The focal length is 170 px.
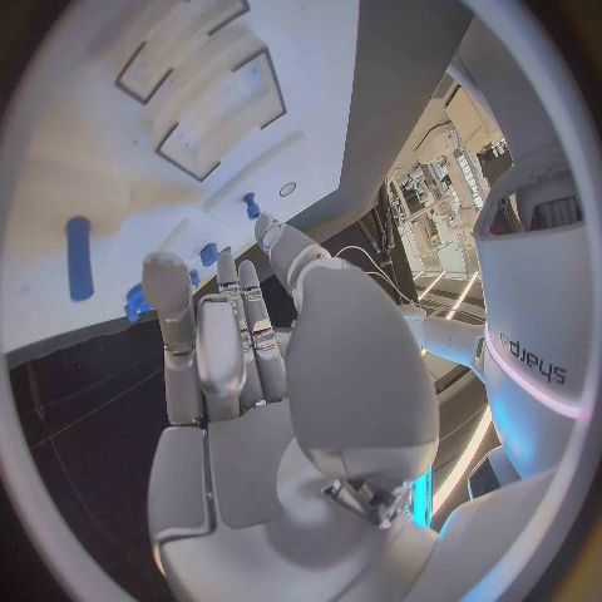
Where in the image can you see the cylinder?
[79, 258]

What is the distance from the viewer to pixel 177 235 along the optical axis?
5.80 inches

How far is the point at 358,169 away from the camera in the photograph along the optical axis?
0.784 ft

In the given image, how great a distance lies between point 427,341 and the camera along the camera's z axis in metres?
0.392

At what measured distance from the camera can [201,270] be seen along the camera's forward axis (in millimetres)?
254

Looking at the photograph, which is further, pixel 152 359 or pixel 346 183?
pixel 152 359

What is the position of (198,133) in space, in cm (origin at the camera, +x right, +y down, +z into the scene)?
(-4.9, -6.8, 6.2)

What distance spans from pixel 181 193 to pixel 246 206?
7.9cm

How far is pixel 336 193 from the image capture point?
0.291m

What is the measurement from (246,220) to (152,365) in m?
0.811

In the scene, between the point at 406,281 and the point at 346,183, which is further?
the point at 406,281

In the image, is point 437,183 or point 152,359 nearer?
point 152,359

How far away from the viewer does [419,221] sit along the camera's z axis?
8.910 feet

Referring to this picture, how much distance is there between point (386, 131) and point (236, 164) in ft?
0.655

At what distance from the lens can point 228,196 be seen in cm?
14.6

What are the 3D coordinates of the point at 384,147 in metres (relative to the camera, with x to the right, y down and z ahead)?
(0.138, -0.190, 0.201)

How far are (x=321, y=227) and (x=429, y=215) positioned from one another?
3.561 metres

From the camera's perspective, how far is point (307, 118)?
10.9cm
